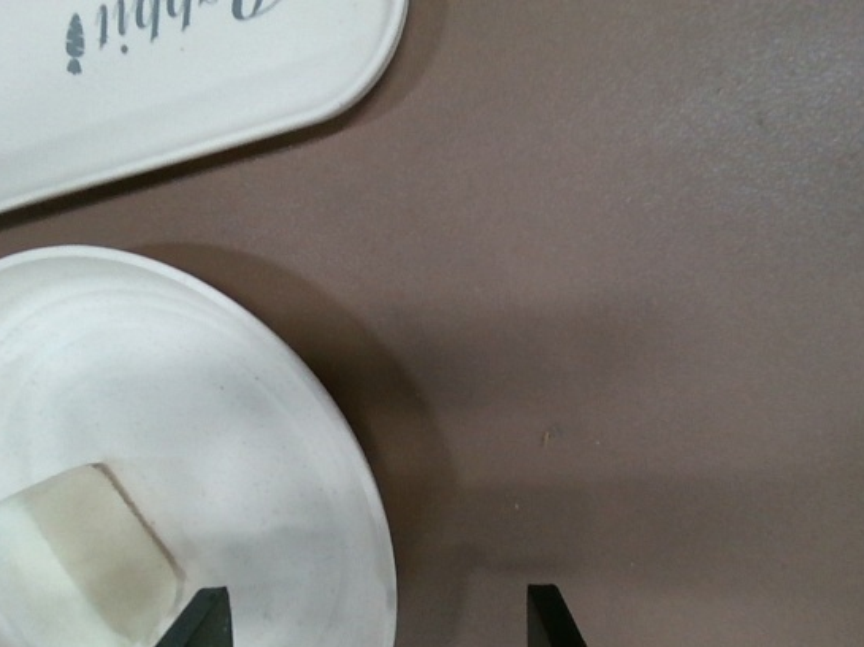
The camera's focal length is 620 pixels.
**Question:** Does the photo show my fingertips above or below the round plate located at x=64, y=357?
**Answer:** Below

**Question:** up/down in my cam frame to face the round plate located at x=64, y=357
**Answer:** Up

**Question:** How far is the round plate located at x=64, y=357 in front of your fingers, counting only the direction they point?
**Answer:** About 6.0 cm

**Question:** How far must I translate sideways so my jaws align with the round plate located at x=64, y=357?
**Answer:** 11.4 cm left

